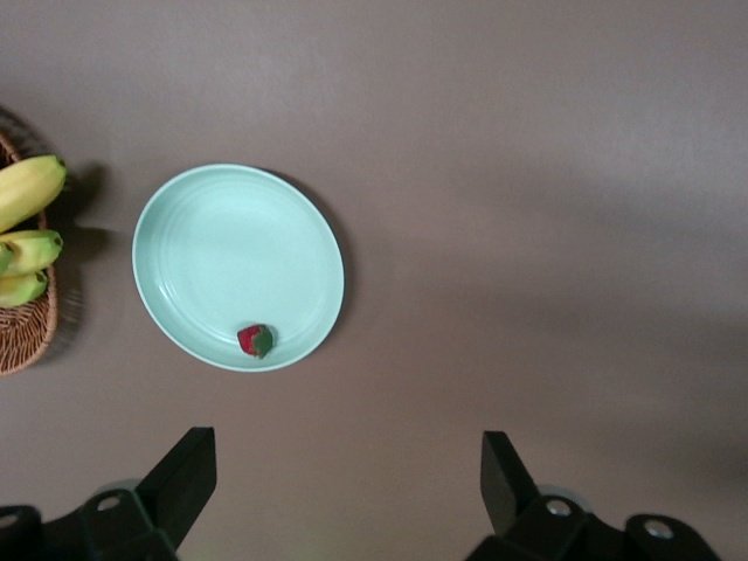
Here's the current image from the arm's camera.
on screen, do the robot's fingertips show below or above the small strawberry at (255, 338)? Below.
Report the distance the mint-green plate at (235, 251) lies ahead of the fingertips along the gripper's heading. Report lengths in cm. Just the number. 27.3
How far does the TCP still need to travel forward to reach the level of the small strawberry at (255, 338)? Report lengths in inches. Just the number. 10.5
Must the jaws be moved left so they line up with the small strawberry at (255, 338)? Yes.
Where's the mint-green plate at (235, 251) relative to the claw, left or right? left
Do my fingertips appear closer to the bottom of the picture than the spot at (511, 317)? Yes.
